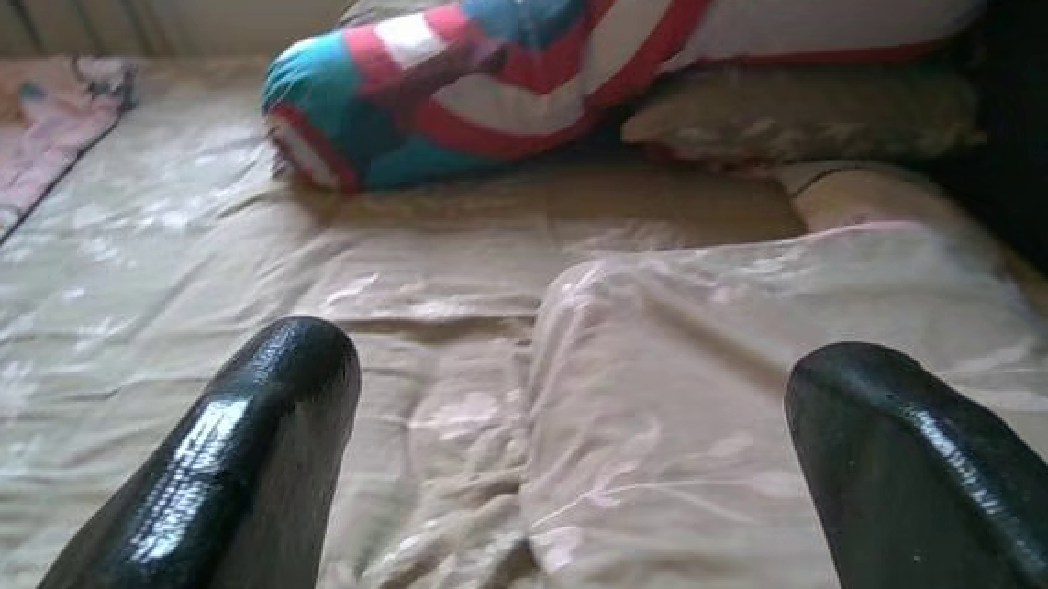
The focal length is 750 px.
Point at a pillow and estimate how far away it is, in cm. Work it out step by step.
Location: (731, 116)
Opposite edges: (633, 116), (975, 113)
Size in pixels = sqrt((975 - 633)**2 + (116 - 113)**2) = 342 px
Actual size ~ 39.6 cm
Depth = focal length * actual size / size in pixels = 750 * 39.6 / 342 = 86.8 cm
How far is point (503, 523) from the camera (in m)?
0.529
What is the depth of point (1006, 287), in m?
0.557
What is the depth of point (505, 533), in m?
0.520
